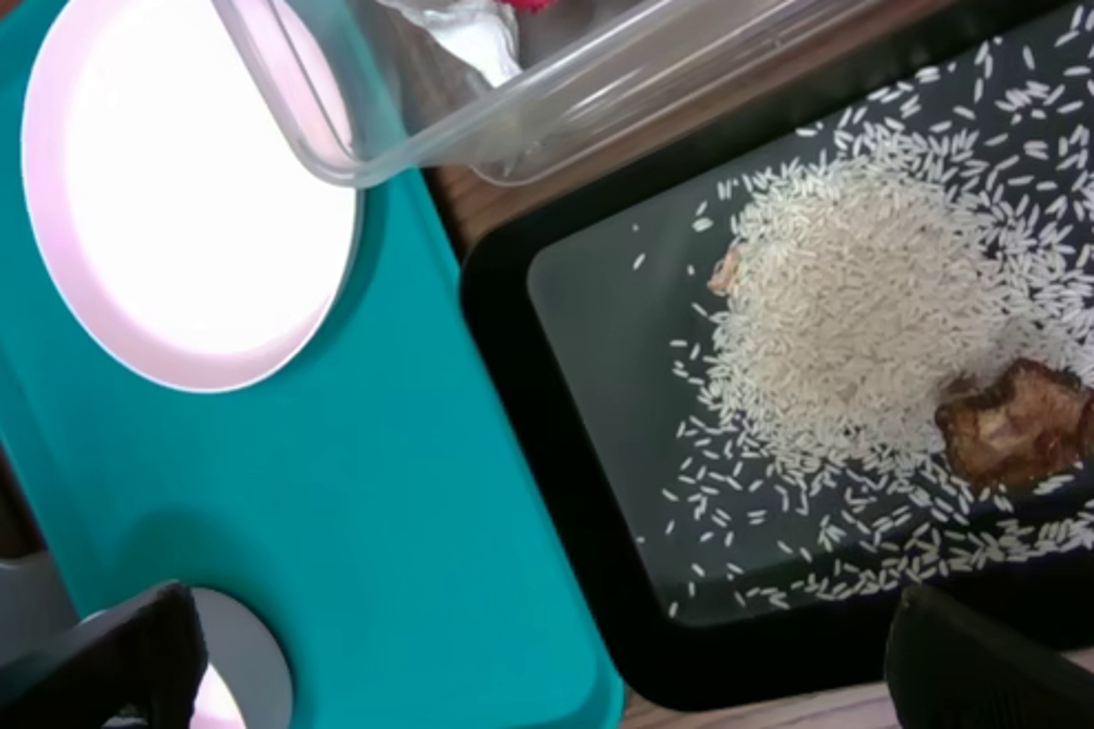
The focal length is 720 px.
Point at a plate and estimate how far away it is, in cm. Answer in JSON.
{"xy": [197, 237], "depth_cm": 33.4}
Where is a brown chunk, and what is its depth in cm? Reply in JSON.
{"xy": [1022, 427], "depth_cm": 21.9}
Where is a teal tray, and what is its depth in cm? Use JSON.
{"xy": [323, 493], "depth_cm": 34.4}
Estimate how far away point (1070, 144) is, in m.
0.218
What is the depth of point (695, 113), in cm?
25.5
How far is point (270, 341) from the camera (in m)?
0.327
